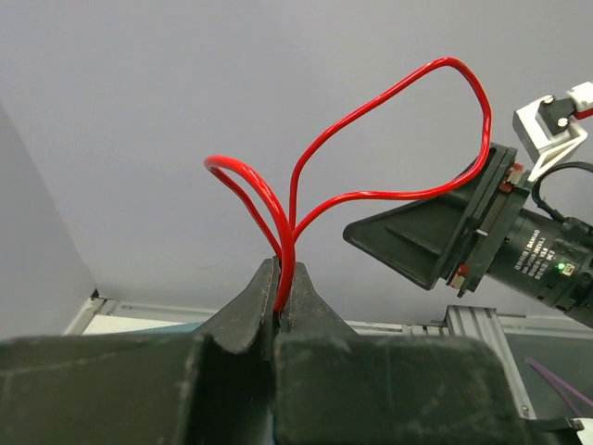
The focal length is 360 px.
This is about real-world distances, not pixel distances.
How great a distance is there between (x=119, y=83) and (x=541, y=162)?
1.724 feet

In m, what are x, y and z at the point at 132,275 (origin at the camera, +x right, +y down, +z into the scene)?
(-0.348, 0.100, 0.755)

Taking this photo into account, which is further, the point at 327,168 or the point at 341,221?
the point at 341,221

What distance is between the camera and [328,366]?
3.2cm

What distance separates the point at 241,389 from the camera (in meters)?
0.05

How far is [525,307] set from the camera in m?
0.70

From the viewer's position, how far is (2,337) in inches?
22.45

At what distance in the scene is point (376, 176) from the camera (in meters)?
0.57

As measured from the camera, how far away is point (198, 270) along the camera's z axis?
2.387 ft

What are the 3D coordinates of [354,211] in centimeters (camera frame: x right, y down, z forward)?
(9.3, -2.7, 61.2)

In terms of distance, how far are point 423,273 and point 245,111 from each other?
1.233 feet

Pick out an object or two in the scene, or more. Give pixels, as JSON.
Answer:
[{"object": "looping red cable", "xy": [389, 194]}]

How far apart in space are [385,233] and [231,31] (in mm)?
353

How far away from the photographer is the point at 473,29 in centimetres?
43.3

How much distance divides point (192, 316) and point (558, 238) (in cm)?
67.0

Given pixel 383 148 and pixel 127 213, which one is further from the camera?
pixel 127 213

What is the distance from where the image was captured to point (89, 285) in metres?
0.77

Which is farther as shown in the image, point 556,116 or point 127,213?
point 127,213
